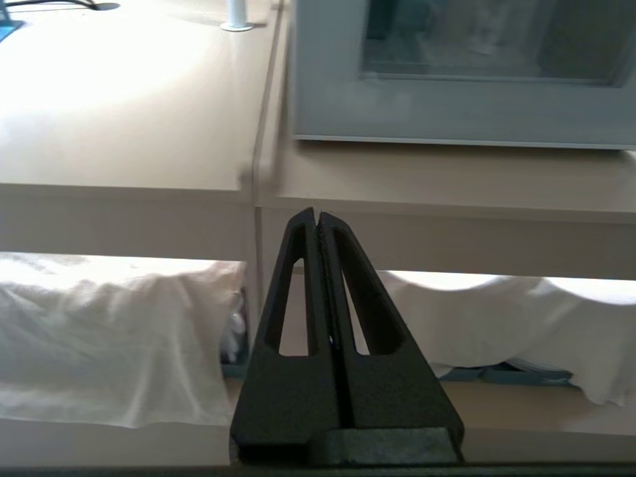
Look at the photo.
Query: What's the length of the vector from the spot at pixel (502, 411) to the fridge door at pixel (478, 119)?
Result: My estimate is 58.0 centimetres.
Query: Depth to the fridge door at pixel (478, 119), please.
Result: Depth: 45.0 centimetres.
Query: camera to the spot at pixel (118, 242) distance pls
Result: Roughly 44.6 centimetres from the viewpoint.
